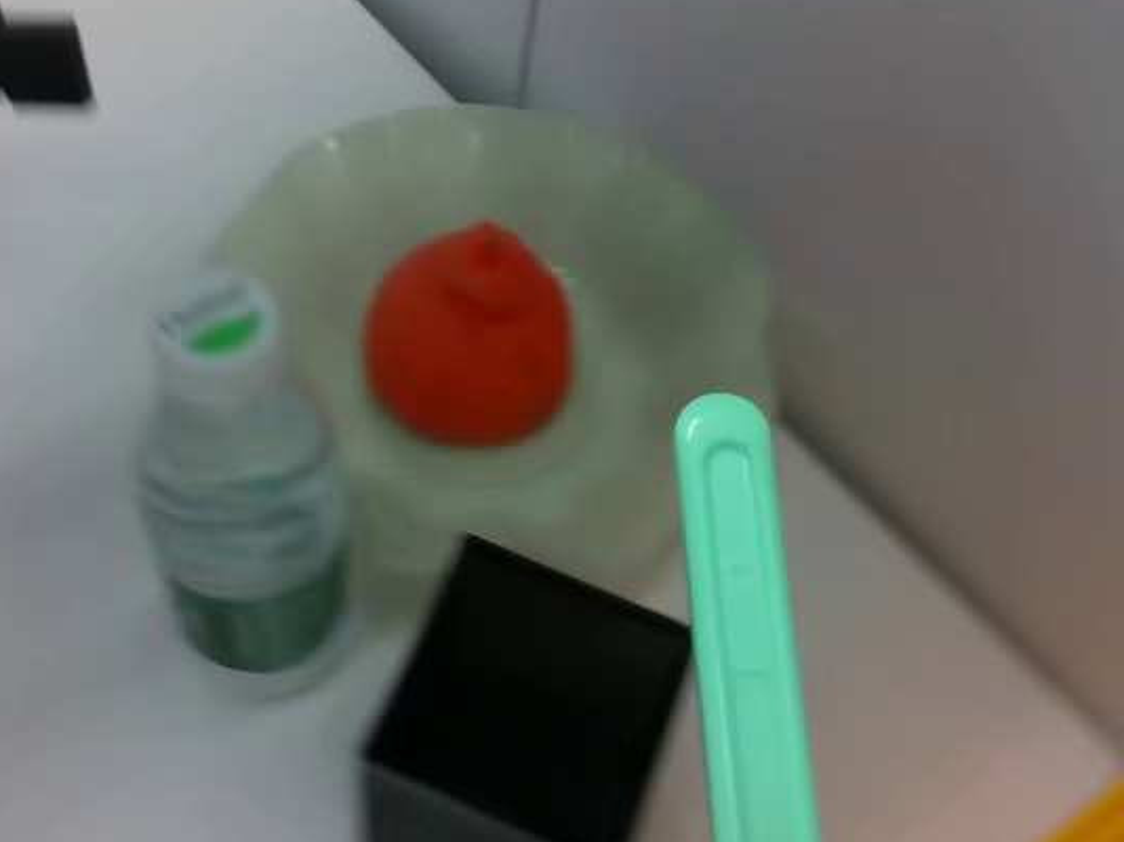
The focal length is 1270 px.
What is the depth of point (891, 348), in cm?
47.1
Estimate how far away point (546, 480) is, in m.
0.49
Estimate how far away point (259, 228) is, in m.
0.49
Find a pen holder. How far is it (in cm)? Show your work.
Position in the image: (525, 739)
Endpoints: (394, 696), (644, 798)
Span in pixels = √((644 - 394)² + (798 - 696)²) = 270 px
Real span ≈ 6.8 cm
Distance from the camera = focal length × real span / span in pixels = 1270 × 6.8 / 270 = 32.0 cm
